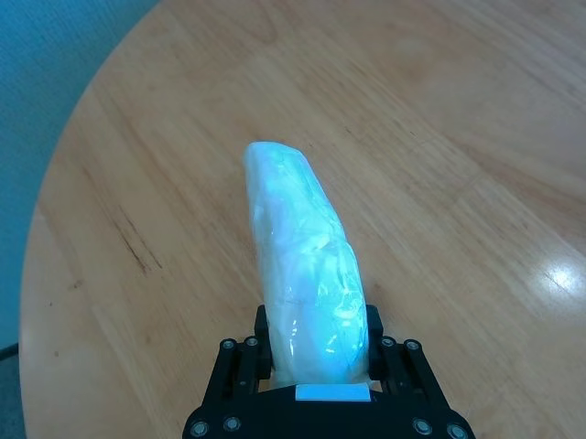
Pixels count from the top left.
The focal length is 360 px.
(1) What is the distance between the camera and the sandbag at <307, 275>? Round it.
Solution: 15 centimeters.
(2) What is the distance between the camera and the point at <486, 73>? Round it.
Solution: 24 centimeters.
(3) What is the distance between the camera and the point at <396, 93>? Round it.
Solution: 24 centimeters.
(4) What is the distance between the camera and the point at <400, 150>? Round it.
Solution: 22 centimeters.
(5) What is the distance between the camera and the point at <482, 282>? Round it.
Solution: 19 centimeters.
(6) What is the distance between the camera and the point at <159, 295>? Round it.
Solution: 20 centimeters.
